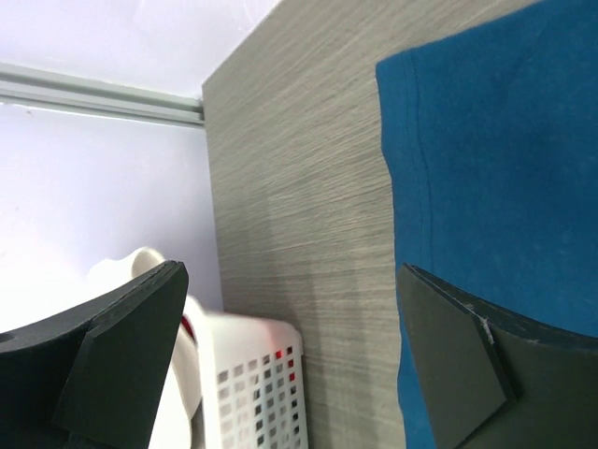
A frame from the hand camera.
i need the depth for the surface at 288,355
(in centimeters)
29.4 centimeters
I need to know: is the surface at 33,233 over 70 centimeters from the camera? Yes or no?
no
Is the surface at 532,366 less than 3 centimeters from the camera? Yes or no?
no
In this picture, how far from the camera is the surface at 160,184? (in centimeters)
48.1 centimeters
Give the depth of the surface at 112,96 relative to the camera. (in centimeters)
43.3 centimeters
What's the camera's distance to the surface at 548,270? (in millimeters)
170 millimeters
